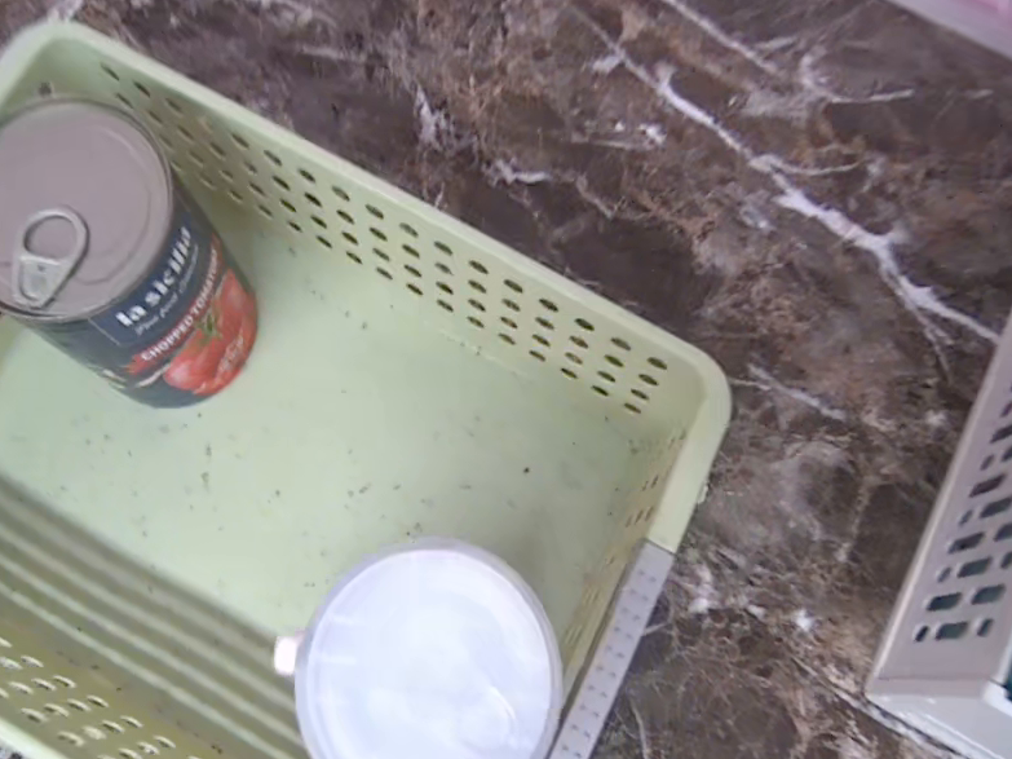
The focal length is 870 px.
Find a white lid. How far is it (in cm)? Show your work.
Pixel: (428, 663)
Edge pixels: (301, 728), (557, 649)
Size in pixels = sqrt((557 - 301)**2 + (728 - 649)**2) = 268 px
Real size ~ 6.5 cm
Depth = focal length * real size / size in pixels = 870 * 6.5 / 268 = 21.1 cm
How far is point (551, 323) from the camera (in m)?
0.332
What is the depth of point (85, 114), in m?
0.294
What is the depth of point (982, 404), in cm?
38.6
